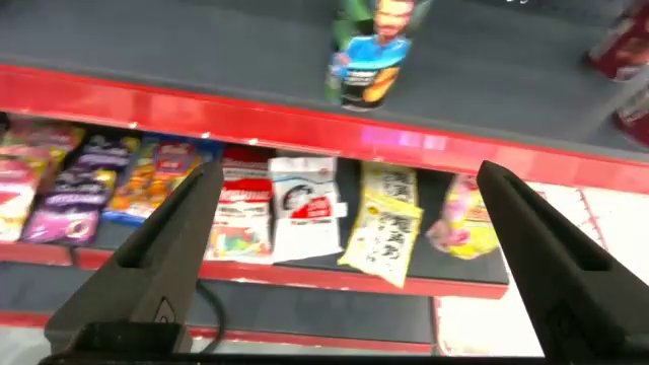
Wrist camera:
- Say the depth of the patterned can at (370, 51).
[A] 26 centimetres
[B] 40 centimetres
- [A]
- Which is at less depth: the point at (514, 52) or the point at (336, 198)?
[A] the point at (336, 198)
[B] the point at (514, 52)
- [B]
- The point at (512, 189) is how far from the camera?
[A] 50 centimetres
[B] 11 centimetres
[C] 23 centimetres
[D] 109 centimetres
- [B]
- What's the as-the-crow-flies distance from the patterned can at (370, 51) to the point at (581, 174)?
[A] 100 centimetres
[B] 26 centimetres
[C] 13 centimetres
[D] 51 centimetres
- [B]
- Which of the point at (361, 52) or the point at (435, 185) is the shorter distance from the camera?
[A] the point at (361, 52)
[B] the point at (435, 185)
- [A]
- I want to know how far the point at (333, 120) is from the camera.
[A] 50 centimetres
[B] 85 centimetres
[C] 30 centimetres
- [C]
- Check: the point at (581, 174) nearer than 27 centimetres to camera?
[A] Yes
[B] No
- [B]
